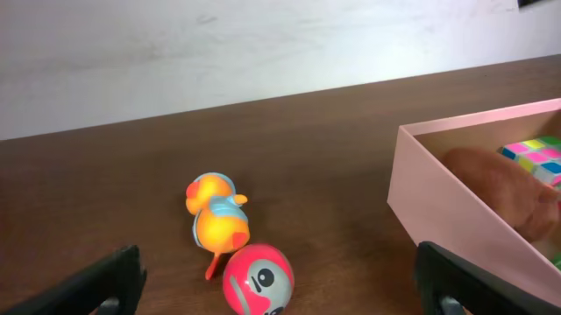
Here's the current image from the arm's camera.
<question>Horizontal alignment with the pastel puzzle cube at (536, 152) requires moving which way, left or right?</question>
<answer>right</answer>
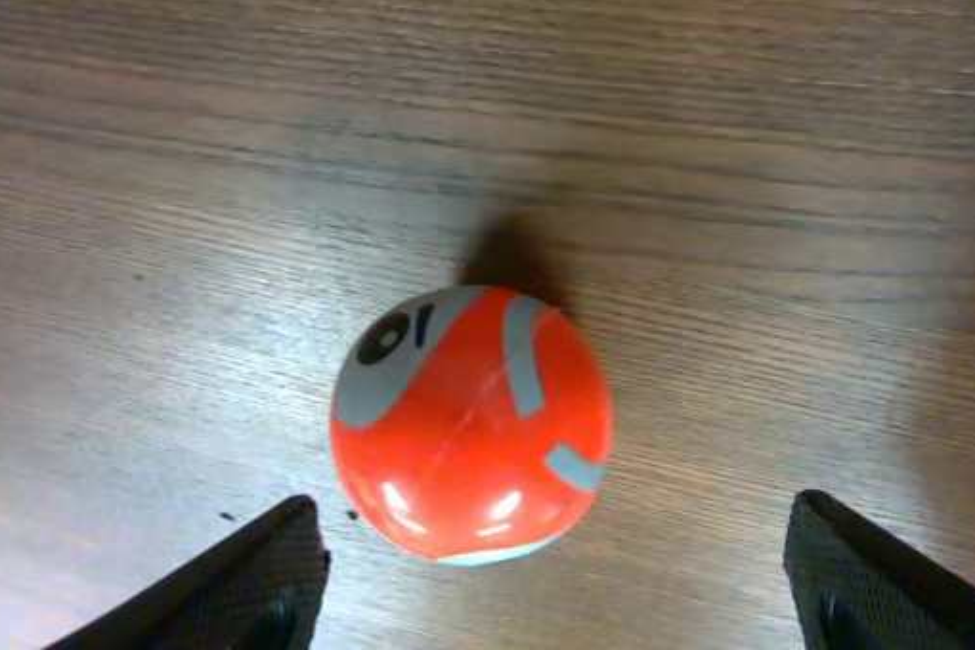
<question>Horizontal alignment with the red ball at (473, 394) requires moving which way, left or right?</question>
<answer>left</answer>
